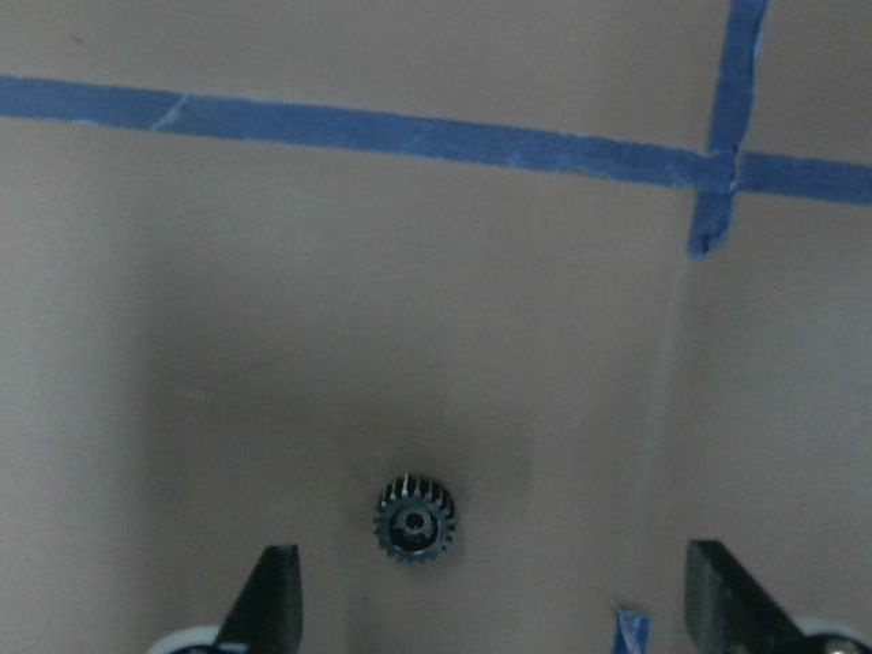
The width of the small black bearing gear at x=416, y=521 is 2.1 centimeters.
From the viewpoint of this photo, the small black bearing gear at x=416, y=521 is 17.4 centimeters away.
